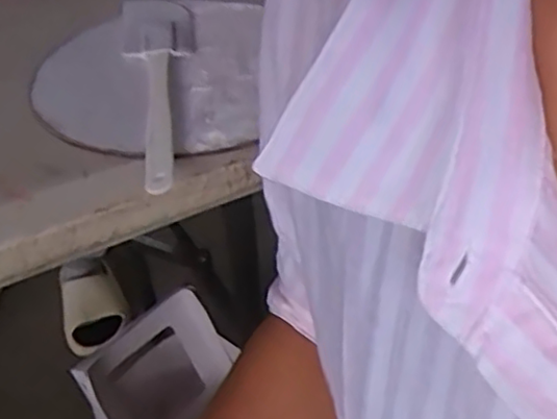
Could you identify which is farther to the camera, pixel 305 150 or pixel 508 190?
pixel 305 150

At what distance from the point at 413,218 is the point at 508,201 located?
0.025m

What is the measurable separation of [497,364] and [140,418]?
0.942m

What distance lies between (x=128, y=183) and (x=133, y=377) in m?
0.736

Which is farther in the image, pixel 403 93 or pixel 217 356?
pixel 217 356

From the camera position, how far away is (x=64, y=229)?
34.8 cm

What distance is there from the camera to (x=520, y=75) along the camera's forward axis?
16.7cm

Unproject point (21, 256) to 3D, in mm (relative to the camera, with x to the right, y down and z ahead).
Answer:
(-126, 23, 344)

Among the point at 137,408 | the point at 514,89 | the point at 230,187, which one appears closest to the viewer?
the point at 514,89

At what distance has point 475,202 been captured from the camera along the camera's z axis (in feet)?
0.578

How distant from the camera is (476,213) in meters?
0.176

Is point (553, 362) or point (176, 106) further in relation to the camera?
point (176, 106)

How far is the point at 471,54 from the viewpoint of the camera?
0.172 meters

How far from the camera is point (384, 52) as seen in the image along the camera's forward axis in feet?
0.605

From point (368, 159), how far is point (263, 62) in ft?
0.351

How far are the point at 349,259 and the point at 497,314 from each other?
0.062 metres

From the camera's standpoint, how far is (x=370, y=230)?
0.219 meters

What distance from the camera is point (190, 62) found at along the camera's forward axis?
46.2cm

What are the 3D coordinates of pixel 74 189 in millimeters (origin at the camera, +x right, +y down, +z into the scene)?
(-105, -10, 362)

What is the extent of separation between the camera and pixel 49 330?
1.224m

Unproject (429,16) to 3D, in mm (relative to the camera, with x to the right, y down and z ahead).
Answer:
(40, -51, 186)

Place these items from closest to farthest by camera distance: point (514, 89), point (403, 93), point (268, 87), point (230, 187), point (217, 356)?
point (514, 89)
point (403, 93)
point (268, 87)
point (230, 187)
point (217, 356)

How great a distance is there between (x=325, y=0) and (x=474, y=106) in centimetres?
7.9
